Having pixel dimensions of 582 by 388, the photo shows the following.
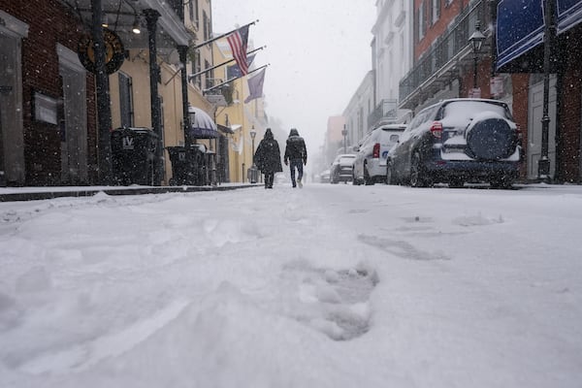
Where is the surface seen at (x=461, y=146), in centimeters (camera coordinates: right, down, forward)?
(293, -81, 686)

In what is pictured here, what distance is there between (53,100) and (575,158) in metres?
11.4

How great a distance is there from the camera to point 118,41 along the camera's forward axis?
703cm

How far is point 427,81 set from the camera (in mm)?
17219

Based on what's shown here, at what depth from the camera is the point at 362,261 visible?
1.29 metres

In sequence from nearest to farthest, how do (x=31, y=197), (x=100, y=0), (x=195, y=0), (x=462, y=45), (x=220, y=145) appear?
(x=31, y=197)
(x=100, y=0)
(x=462, y=45)
(x=195, y=0)
(x=220, y=145)

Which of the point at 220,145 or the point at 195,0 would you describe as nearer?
the point at 195,0

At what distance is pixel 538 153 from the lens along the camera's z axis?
35.8ft

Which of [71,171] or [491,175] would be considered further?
[71,171]

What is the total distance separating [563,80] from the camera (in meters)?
9.93

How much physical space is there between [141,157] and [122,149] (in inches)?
14.5

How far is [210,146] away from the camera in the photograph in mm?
20891

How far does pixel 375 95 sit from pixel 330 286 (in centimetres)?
3472

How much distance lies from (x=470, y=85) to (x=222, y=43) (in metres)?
20.1

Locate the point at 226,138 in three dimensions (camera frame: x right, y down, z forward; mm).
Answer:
(-4122, -3564, 25438)

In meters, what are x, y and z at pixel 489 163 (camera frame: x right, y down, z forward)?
(3.40, -0.52, 6.83)

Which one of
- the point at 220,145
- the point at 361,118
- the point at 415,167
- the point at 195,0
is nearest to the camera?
the point at 415,167

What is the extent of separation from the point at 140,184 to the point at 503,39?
9556 millimetres

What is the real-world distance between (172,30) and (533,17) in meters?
8.54

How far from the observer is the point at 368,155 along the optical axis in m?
12.0

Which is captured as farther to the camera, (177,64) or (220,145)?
(220,145)

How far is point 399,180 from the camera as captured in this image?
370 inches

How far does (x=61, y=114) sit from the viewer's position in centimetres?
797
